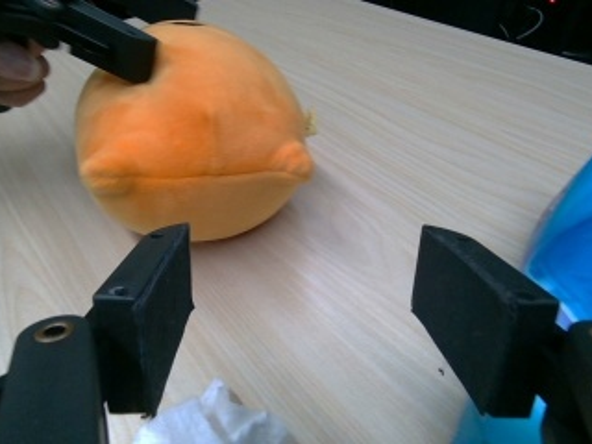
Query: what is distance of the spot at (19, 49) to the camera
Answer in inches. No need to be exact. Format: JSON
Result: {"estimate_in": 8}
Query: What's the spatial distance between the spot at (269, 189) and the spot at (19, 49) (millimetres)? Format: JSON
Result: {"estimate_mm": 152}
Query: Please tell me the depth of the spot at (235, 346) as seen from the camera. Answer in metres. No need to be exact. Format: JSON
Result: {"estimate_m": 0.20}
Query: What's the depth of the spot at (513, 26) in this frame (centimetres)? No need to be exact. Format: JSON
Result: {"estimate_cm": 166}
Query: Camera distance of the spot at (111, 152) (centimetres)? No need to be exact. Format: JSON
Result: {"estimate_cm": 17}
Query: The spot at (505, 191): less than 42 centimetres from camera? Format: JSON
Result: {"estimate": true}
